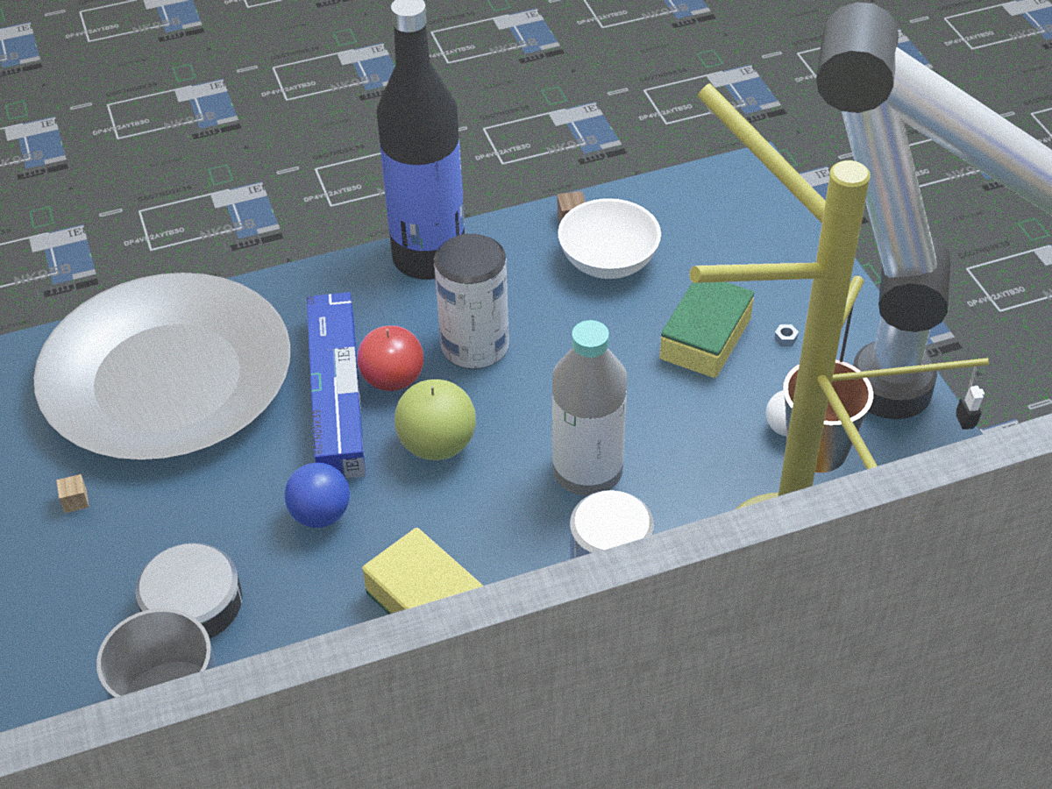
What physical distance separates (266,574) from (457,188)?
0.428 m

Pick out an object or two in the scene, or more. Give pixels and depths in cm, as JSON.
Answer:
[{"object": "can", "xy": [472, 300], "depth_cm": 147.5}, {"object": "bottle", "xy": [588, 413], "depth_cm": 136.1}]

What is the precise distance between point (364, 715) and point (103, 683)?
1.973 ft

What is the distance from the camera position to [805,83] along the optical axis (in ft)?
10.407

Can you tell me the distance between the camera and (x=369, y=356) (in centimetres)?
149.6

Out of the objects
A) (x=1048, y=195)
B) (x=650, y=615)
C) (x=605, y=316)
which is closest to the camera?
(x=650, y=615)

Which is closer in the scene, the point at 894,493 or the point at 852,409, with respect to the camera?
the point at 894,493

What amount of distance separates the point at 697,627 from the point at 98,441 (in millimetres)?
873

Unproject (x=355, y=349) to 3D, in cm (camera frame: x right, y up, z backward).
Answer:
(-16.3, 4.3, -154.4)

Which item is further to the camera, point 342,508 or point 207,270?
point 207,270

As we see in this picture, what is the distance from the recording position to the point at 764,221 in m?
1.682

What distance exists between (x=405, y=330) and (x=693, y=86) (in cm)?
179.9

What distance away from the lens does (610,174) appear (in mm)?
2999

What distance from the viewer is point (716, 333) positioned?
4.997ft

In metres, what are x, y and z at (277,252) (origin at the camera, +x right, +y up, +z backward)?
(-0.442, 0.252, -2.873)

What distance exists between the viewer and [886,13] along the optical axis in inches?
49.38

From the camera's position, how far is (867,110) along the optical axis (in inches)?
49.30

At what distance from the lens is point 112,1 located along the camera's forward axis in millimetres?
3396
